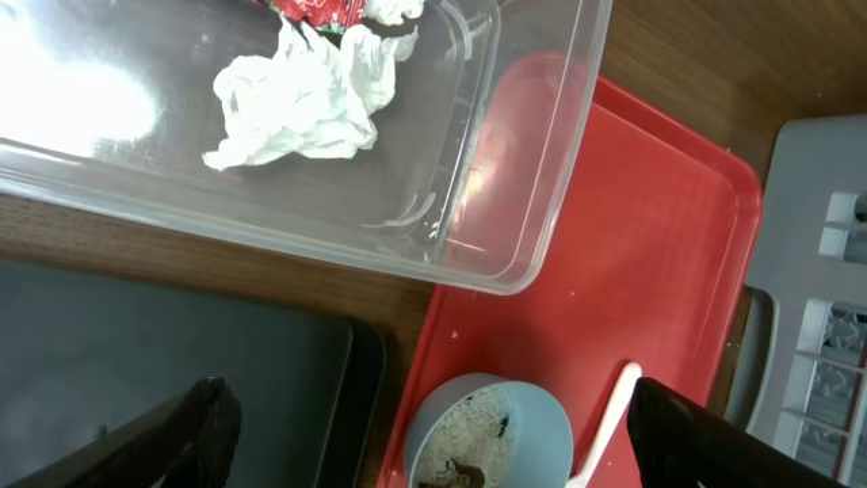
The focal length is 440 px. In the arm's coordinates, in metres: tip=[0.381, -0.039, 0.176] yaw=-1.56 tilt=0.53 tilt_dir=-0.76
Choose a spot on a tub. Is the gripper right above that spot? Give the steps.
Tub: at (522, 204)
Going straight down, the gripper lands at: (317, 276)
Gap right in the picture ~ 0.083 m
Gap up in the picture ~ 0.044 m
Picture right, in the arm's axes = (cos(yaw), sin(yaw)) = (cos(-1.56), sin(-1.56)) = (0.011, -1.000)
Picture up, in the arm's axes = (-sin(yaw), cos(yaw)) = (1.000, 0.011)
Move = gap right * picture right + gap up * picture up = 0.083 * (0.011, -1.000) + 0.044 * (1.000, 0.011) = (0.045, -0.083) m
Goal = tip + move = (0.381, -0.039) + (0.045, -0.083) = (0.426, -0.122) m
Length of the move = sqrt(0.045**2 + (-0.083)**2) = 0.094 m
Lined up (within 0.02 m)? 0.094 >= 0.02, so no
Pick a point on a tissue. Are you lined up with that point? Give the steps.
Tissue: at (305, 95)
Going straight down, the gripper lands at: (317, 276)
Gap right in the picture ~ -0.010 m
Gap up in the picture ~ 0.096 m
Picture right, in the arm's axes = (cos(yaw), sin(yaw)) = (cos(-1.56), sin(-1.56)) = (0.011, -1.000)
Picture up, in the arm's axes = (-sin(yaw), cos(yaw)) = (1.000, 0.011)
Move = gap right * picture right + gap up * picture up = -0.010 * (0.011, -1.000) + 0.096 * (1.000, 0.011) = (0.096, 0.011) m
Goal = tip + move = (0.381, -0.039) + (0.096, 0.011) = (0.477, -0.028) m
Length of the move = sqrt(0.096**2 + 0.011**2) = 0.097 m
Lined up (within 0.02 m)? 0.097 >= 0.02, so no
